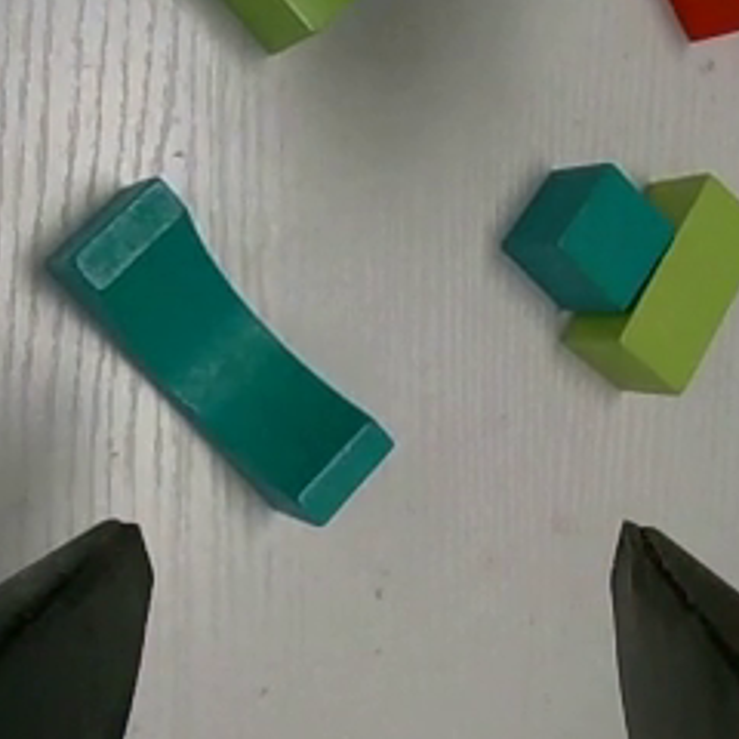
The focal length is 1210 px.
(1) Would swinging the camera left bring the curved teal bar closer to the middle of the image?
Solution: Yes.
(2) On a slide of this picture viewed from its reverse side, which way from the curved teal bar is the teal cube near (589,235), left or right?
Solution: Left.
